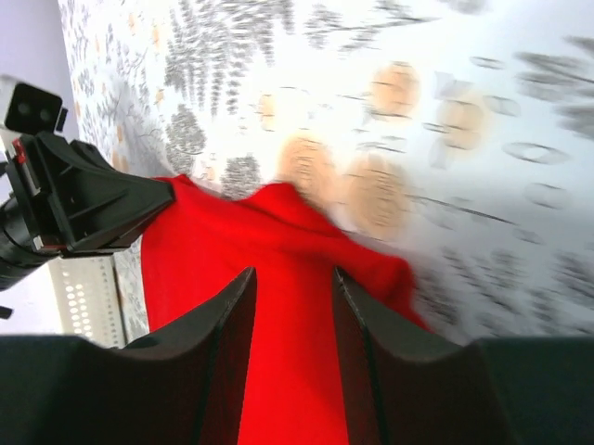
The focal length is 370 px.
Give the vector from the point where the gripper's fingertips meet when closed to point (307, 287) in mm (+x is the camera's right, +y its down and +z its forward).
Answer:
(6, 8, 11)

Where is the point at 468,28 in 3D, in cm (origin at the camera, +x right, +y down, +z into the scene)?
(4.6, -5.4, 9.8)

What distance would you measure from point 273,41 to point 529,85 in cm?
11.2

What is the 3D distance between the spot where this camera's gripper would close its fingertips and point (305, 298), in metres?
0.018

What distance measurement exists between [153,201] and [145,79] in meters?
0.113

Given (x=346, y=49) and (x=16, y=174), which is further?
(x=16, y=174)

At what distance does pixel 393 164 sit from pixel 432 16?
0.148ft

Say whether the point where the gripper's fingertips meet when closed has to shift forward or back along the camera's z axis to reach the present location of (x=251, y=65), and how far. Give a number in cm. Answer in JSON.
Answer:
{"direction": "forward", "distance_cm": 3.1}

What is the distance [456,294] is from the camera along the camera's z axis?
0.116m

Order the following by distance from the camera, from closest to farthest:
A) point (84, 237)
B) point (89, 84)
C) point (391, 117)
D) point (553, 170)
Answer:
point (553, 170) < point (391, 117) < point (84, 237) < point (89, 84)

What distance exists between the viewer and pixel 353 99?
134mm

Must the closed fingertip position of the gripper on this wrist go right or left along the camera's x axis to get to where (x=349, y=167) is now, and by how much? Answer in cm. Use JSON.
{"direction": "right", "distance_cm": 2.2}

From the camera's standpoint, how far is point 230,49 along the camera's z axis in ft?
0.631

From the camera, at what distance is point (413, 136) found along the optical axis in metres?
0.117

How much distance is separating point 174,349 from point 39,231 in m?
0.258

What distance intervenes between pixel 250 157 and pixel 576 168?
147 millimetres

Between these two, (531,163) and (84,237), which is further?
(84,237)

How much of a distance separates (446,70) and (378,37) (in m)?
0.029

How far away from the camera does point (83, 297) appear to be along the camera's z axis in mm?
544

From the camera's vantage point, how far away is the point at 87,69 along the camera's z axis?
470 mm

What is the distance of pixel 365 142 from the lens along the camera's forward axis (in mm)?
133

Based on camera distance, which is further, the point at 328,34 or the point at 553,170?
the point at 328,34

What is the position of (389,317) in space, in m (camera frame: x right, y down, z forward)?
(0.023, 0.023, 0.092)

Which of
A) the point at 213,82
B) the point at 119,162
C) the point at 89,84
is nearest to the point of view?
the point at 213,82

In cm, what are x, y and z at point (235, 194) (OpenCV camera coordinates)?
(-3.7, -1.9, 21.8)

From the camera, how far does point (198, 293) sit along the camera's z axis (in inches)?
9.51

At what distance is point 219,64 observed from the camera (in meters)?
0.204
